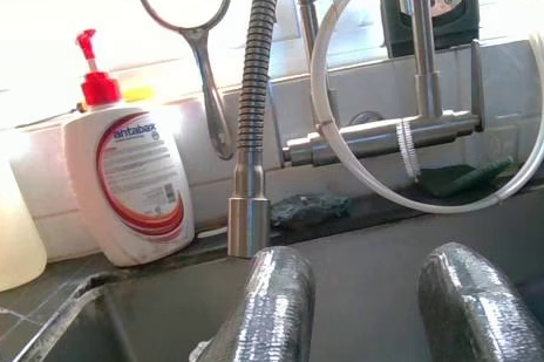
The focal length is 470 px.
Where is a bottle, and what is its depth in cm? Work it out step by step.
Position in the image: (127, 176)
Opposite edges: (86, 30), (151, 260)
Size in the image = sqrt((151 - 86)**2 + (260 - 30)**2) = 239 px
Actual size ~ 19.4 cm
Depth = focal length * actual size / size in the image = 470 * 19.4 / 239 = 38.2 cm
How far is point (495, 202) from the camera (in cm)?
42.4
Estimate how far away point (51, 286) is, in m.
0.408
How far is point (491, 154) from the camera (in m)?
0.467
